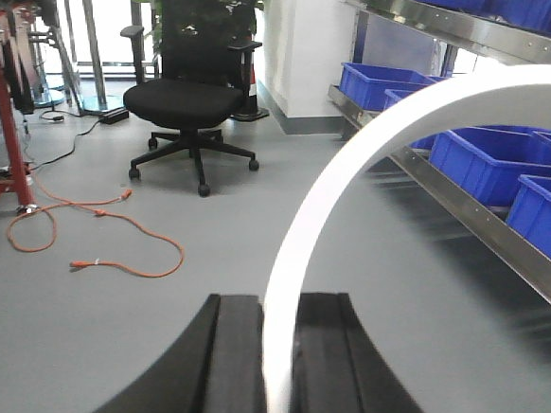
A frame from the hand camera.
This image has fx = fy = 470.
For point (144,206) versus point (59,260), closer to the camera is point (59,260).
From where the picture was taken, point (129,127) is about 2.85 m away.
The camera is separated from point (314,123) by 2.91 m.
